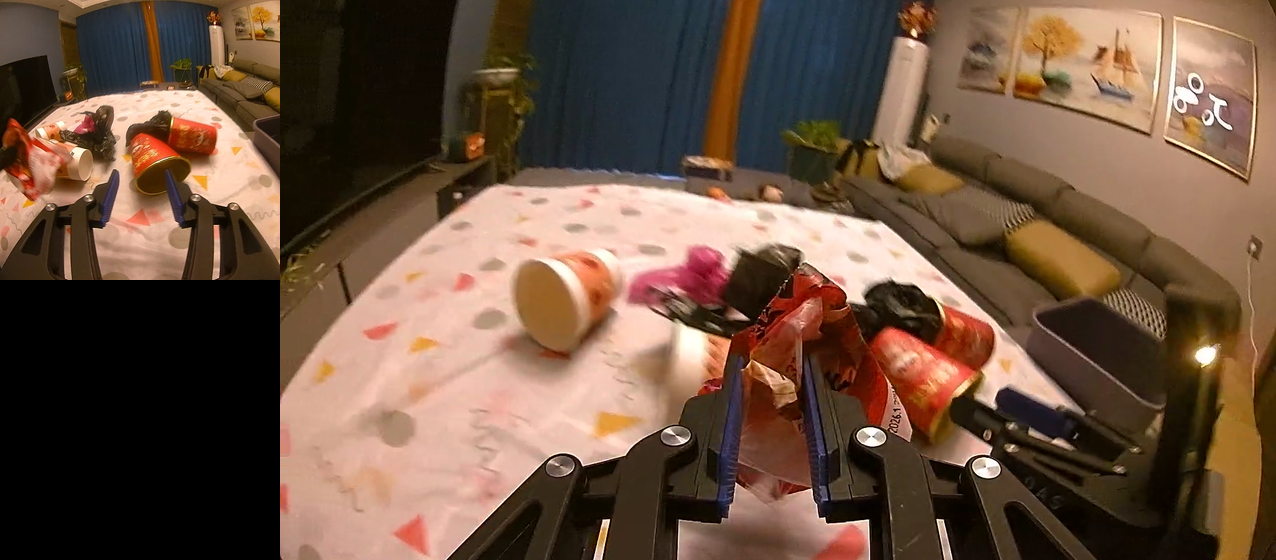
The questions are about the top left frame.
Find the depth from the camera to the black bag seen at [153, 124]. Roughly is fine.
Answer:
The black bag seen at [153, 124] sits about 0.2 m away.
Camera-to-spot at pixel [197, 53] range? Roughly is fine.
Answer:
The depth is 2.5 m.
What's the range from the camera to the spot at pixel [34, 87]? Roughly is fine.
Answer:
Roughly 1.3 m from the viewpoint.
